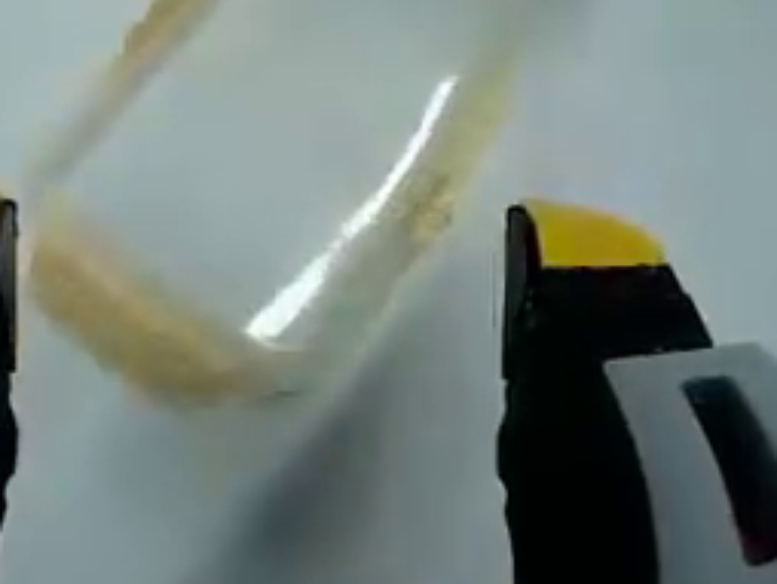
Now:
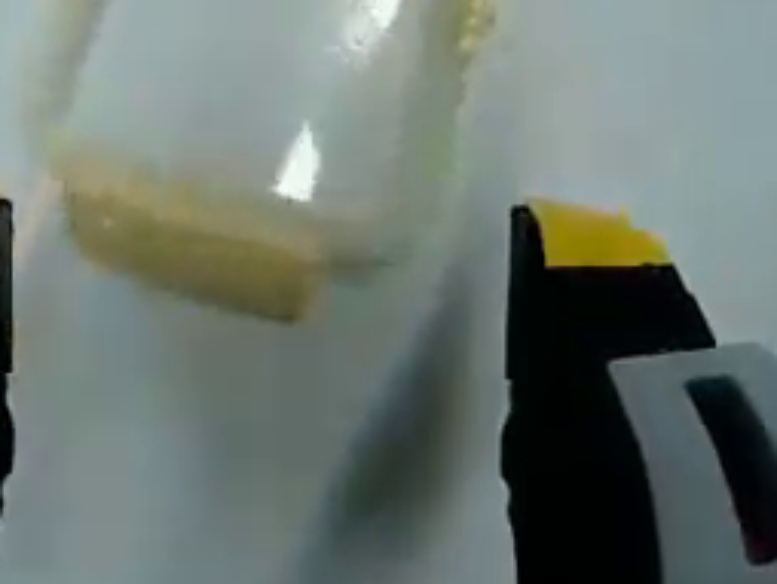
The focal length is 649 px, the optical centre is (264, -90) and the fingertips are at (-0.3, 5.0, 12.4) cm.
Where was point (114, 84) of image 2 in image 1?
[119, 173]
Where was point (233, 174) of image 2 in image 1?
[188, 280]
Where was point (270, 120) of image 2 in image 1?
[236, 247]
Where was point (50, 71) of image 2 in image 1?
[62, 142]
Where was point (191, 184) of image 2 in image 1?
[149, 277]
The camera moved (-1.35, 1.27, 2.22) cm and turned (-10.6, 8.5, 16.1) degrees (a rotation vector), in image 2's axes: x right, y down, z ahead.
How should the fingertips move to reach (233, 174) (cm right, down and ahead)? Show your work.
Match in image 1: (188, 280)
Lens distortion: too large to triangulate
Estimated depth ≈ 15.4 cm
Right of the camera ≈ -0.8 cm
Down from the camera ≈ 6.7 cm
Offset = (right, down, depth) - fingertips = (-0.8, 6.7, 15.4) - (-0.3, 5.0, 12.4) = (-0.5, 1.7, 3.0) cm
Between the fingers? no
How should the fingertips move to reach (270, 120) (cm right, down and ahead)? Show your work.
Match in image 1: (236, 247)
Lens distortion: too large to triangulate
Estimated depth ≈ 16.0 cm
Right of the camera ≈ 0.2 cm
Down from the camera ≈ 5.4 cm
Offset = (right, down, depth) - fingertips = (0.2, 5.4, 16.0) - (-0.3, 5.0, 12.4) = (0.5, 0.4, 3.6) cm
Between the fingers? no
